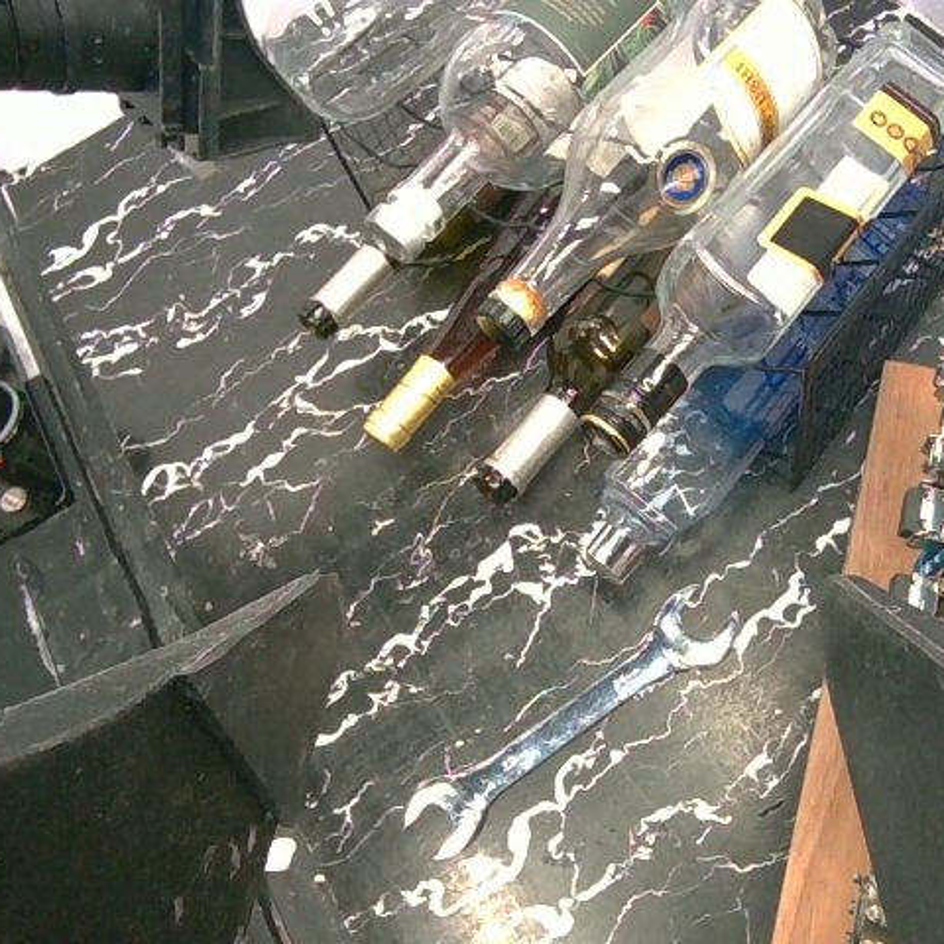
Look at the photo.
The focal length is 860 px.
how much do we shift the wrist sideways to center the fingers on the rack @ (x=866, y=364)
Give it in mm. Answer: 179 mm right
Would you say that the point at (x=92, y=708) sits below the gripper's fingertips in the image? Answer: yes
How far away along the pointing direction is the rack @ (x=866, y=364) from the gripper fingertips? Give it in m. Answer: 0.313 m
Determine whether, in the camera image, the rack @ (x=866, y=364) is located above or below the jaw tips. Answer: above
